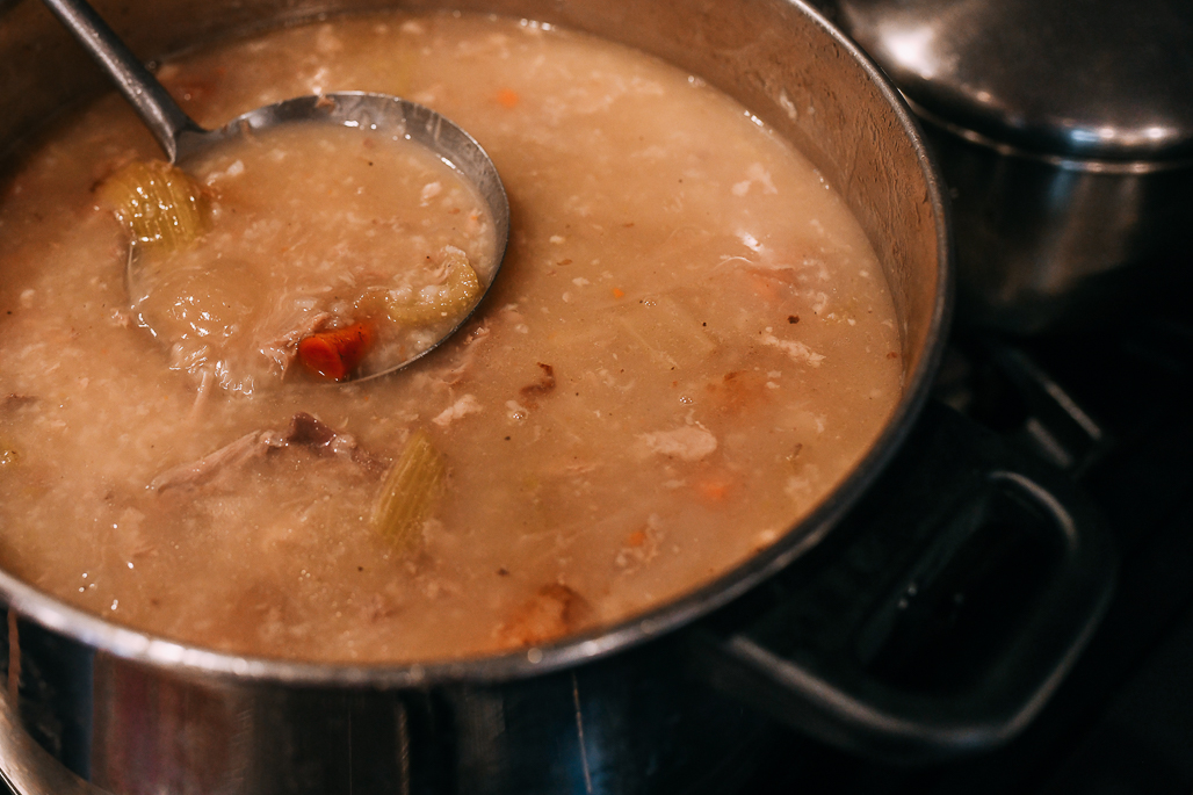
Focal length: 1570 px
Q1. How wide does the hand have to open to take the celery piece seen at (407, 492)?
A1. 14 millimetres

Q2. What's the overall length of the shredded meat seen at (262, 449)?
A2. 56 millimetres

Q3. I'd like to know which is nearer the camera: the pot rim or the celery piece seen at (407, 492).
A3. The pot rim

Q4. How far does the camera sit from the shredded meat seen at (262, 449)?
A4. 419 millimetres

